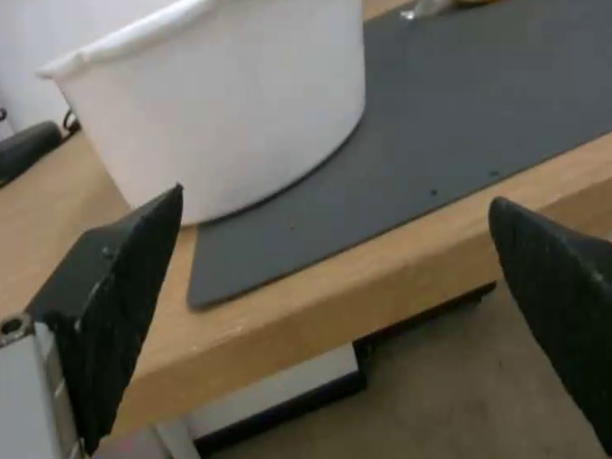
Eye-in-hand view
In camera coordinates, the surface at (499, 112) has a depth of 234mm.
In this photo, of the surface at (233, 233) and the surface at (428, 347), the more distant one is the surface at (428, 347).
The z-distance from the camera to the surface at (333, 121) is 252mm.
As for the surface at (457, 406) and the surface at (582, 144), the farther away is the surface at (457, 406).
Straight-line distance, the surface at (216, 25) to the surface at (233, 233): 87mm.
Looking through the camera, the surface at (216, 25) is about 191mm away.
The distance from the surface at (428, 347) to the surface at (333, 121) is 1031mm.
